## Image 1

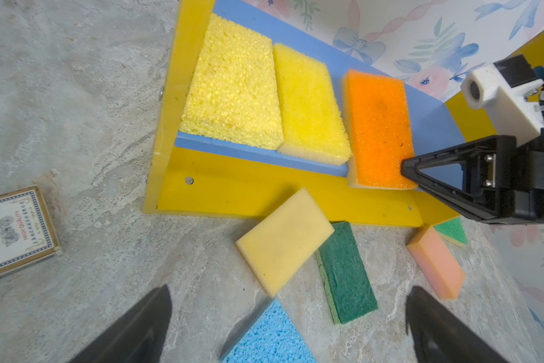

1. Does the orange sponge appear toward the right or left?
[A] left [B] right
B
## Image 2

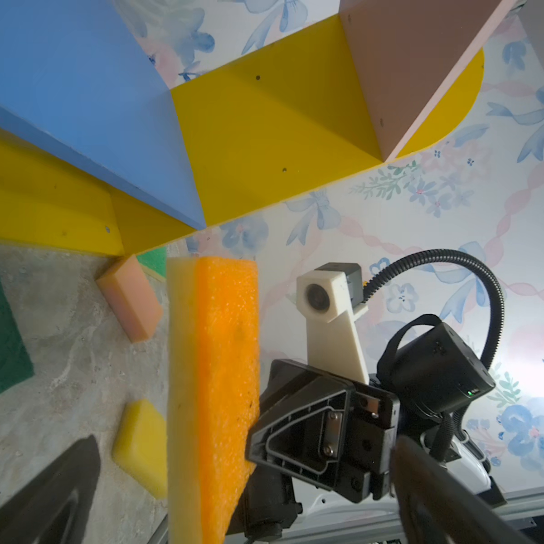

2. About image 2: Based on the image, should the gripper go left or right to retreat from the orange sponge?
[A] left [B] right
B
